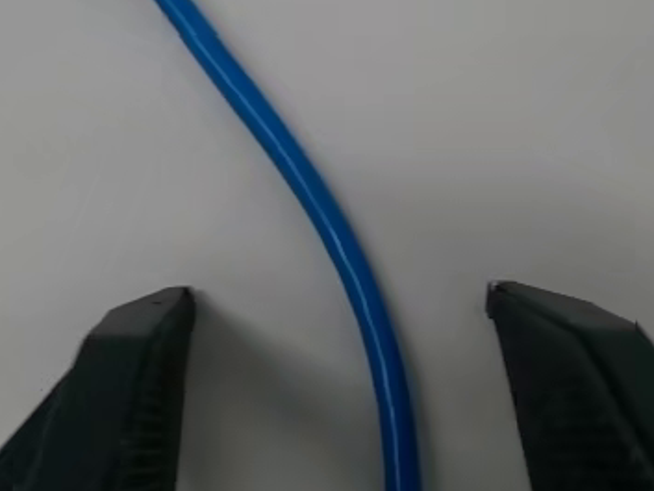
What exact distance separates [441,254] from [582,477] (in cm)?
3.6

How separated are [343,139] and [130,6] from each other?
0.148ft

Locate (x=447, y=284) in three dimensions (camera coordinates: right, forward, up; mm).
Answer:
(16, 101, -5)

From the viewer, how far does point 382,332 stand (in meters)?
0.096

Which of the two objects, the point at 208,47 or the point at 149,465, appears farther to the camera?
the point at 208,47

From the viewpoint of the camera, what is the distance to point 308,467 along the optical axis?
95 millimetres

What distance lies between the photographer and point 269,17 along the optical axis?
0.376 ft

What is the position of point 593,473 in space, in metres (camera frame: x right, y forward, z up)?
(0.026, 0.073, -0.022)

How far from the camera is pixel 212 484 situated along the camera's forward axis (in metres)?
0.093

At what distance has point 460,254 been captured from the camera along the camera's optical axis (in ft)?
0.337

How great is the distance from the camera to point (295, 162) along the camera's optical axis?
10.3cm

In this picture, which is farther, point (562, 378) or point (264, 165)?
point (264, 165)

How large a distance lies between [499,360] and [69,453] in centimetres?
5.8

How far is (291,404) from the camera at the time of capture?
98 millimetres

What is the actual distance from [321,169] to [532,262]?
0.105 feet

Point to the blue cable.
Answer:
[319, 226]

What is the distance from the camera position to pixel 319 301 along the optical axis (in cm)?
10.3
